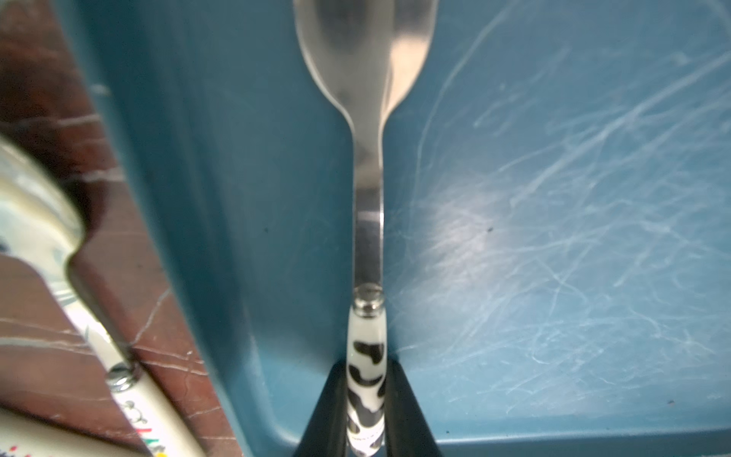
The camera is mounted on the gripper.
In three-dimensional space, how far apart are the blue tray at (x=553, y=237) and pixel (x=390, y=285)? Give it in inches.
1.8 inches
Tell me how far into the scene the blue tray at (x=553, y=237) sits, measured from the camera. Give it in inches.
2.7 inches
I need to know which of pixel (x=115, y=43) and pixel (x=390, y=285) is farther from the camera.
Pixel (x=390, y=285)
Between pixel (x=416, y=139) and pixel (x=93, y=340), what's the distance? Give it in inches.
4.5 inches
Compare pixel (x=416, y=139) with pixel (x=579, y=297): which one is closer to the camera?
Pixel (x=416, y=139)
